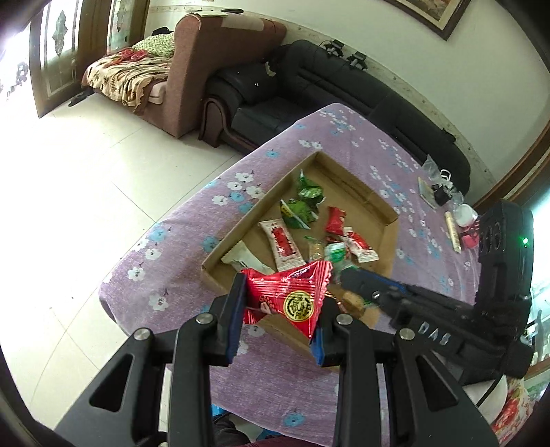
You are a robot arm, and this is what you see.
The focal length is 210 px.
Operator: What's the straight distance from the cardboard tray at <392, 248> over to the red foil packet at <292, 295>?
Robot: 11.3 in
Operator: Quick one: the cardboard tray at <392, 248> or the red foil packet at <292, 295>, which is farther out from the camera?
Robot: The cardboard tray
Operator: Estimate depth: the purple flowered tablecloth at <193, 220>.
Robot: 9.5 in
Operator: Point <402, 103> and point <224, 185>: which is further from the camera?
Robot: Point <402, 103>
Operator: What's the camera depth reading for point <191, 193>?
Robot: 44.9 in
